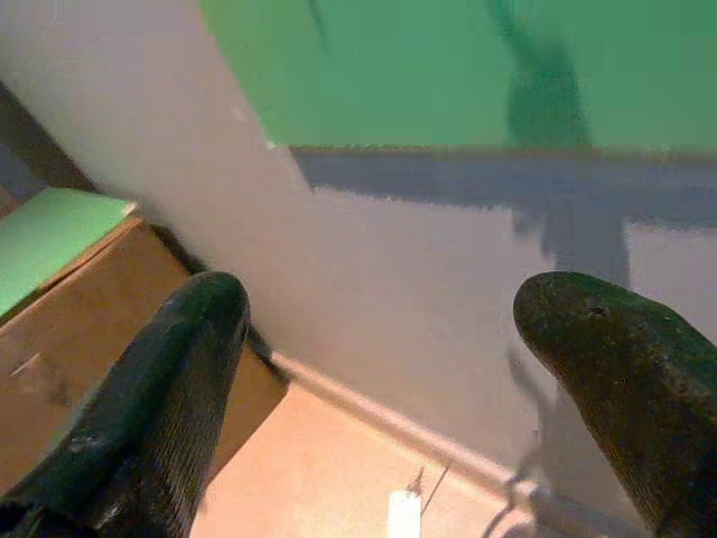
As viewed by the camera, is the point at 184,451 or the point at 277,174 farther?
the point at 277,174

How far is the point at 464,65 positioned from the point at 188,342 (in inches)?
7.56

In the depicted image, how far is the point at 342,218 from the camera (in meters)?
0.398

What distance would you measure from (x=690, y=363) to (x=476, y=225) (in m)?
0.247

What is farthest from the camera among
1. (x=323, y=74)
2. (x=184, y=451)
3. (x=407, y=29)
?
(x=323, y=74)

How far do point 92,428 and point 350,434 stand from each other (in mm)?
841

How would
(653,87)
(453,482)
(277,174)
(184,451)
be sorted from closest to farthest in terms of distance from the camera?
(184,451) → (653,87) → (277,174) → (453,482)

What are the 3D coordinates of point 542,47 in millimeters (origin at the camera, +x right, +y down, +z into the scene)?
(76, -91, 185)

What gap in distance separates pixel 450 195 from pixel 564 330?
0.224m

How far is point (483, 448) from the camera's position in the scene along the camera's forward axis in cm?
61.5

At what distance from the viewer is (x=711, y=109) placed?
6.51 inches

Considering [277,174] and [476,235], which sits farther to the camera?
[277,174]

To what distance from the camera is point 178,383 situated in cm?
6.5

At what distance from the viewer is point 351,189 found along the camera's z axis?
35.9cm

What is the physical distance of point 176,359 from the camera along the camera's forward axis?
67mm

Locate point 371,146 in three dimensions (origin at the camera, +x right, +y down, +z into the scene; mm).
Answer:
(7, -78, 293)

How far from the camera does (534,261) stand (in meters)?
0.297

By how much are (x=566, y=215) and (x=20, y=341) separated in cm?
69.8

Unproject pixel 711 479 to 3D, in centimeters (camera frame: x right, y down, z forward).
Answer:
(4.5, 2.7, 5.7)

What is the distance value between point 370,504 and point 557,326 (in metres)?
0.767

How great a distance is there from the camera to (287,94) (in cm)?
30.1

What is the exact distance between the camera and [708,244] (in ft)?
0.711

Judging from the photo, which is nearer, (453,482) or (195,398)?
(195,398)
